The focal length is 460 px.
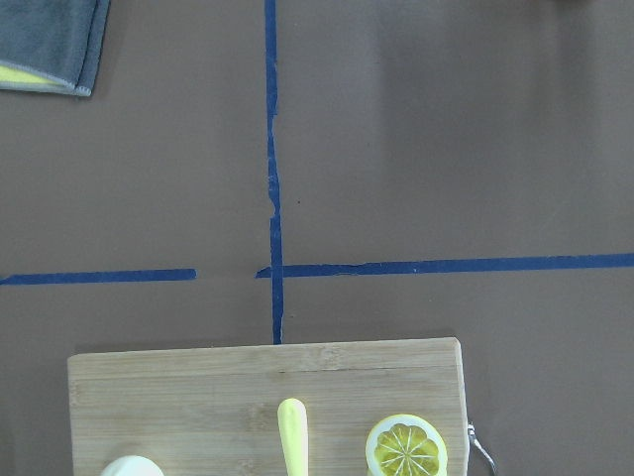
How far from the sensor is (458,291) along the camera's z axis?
1.182 feet

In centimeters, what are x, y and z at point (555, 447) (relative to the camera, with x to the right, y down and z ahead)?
(17.9, 16.0, 34.5)

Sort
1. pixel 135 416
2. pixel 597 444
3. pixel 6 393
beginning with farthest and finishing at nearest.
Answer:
pixel 6 393
pixel 135 416
pixel 597 444

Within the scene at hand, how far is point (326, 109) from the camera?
382 mm

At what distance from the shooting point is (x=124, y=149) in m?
0.413

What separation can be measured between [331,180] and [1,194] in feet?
1.038

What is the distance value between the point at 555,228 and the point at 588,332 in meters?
0.082

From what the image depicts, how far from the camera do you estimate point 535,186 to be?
353 mm

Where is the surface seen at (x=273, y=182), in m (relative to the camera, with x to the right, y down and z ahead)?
(-0.038, -0.045, 0.388)

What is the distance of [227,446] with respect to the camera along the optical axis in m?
0.371

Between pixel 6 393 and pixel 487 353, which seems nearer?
pixel 487 353

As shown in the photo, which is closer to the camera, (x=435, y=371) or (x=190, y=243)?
(x=435, y=371)

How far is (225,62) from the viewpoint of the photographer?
39.8 cm

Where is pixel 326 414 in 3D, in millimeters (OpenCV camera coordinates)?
(6, 139, 359)

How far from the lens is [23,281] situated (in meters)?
0.427

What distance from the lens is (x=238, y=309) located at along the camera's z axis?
391mm

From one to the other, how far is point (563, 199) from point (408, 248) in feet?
0.399

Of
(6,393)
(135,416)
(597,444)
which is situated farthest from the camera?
(6,393)

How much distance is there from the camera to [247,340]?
38.8cm

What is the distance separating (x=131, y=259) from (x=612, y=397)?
0.405m

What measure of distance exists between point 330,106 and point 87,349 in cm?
30.5

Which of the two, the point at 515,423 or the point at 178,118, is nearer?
the point at 515,423

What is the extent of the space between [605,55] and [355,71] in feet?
0.626
